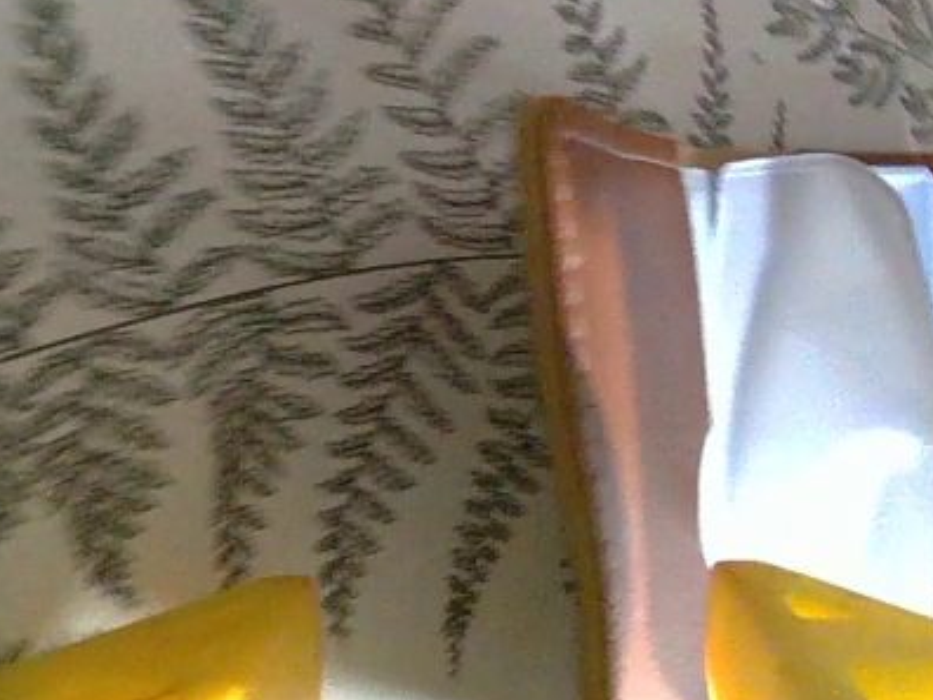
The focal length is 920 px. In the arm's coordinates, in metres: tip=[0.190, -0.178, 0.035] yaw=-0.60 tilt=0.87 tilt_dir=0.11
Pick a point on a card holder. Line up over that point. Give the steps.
Card holder: at (618, 324)
Going straight down, the gripper lands at: (393, 575)
Offset right in the picture ≈ 0.015 m
Offset up in the picture ≈ 0.030 m
Picture right, in the arm's axes = (cos(yaw), sin(yaw)) = (cos(-0.60), sin(-0.60)) = (0.825, -0.565)
Picture up, in the arm's axes = (-sin(yaw), cos(yaw)) = (0.565, 0.825)
Move = offset right × picture right + offset up × picture up = 0.015 × (0.825, -0.565) + 0.030 × (0.565, 0.825) = (0.029, 0.016) m
Target = tip + move = (0.190, -0.178) + (0.029, 0.016) = (0.219, -0.162) m
Distance to move = √(0.029² + 0.016²) = 0.033 m
Lined up before moving (within 0.02 m)? 0.033 ≥ 0.02, so no
